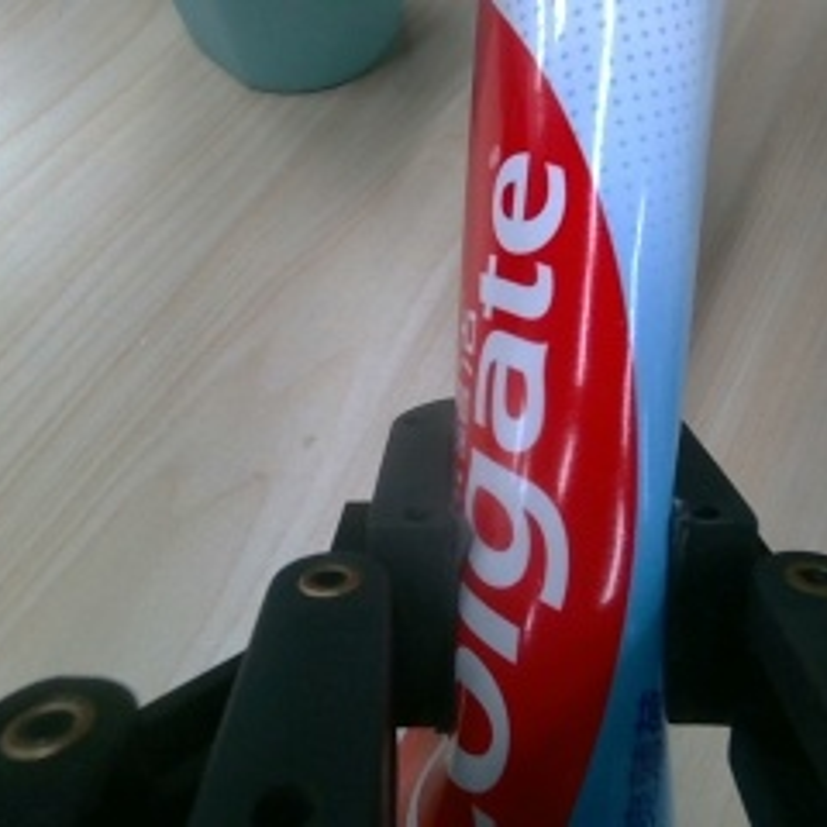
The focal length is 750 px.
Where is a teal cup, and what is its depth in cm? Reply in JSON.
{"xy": [291, 43], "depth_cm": 22.4}
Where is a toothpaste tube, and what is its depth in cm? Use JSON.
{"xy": [597, 70], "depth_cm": 7.0}
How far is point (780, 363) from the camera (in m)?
0.207
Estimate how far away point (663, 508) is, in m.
0.076
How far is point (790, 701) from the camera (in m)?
0.062
